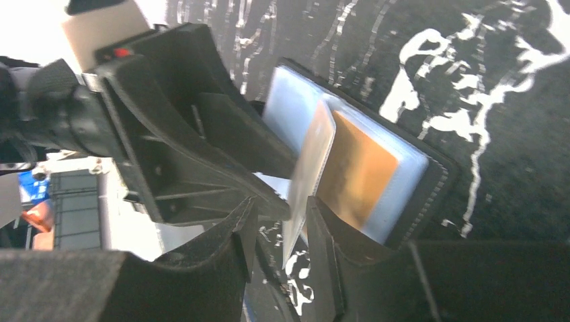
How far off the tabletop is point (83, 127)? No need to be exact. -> 13 centimeters.
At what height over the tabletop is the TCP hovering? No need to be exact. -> 5 centimeters.
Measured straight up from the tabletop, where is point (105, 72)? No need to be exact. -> 12 centimeters.
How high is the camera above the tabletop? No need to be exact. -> 13 centimeters.
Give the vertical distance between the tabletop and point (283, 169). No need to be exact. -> 2 centimeters.
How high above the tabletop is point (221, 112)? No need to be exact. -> 6 centimeters.
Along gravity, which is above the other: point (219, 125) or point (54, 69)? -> Point (54, 69).
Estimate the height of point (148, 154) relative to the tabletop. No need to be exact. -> 10 centimeters.
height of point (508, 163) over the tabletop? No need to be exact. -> 0 centimeters.
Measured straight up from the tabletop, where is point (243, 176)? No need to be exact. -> 6 centimeters.
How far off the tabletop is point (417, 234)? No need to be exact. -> 0 centimeters.
